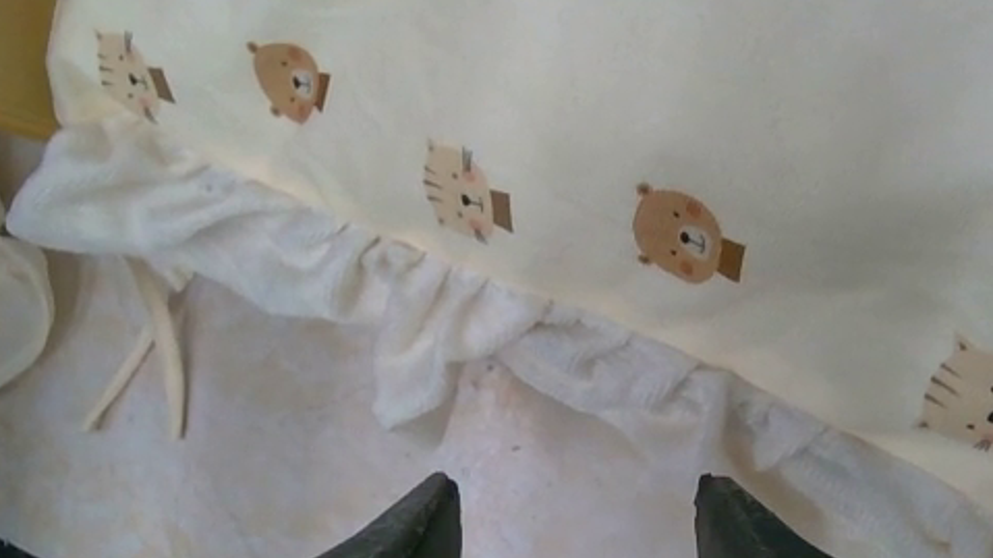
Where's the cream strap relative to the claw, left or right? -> left
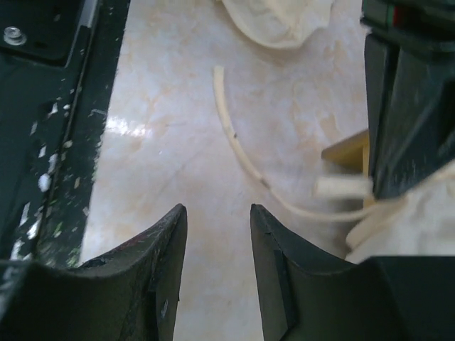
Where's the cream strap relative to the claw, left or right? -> right
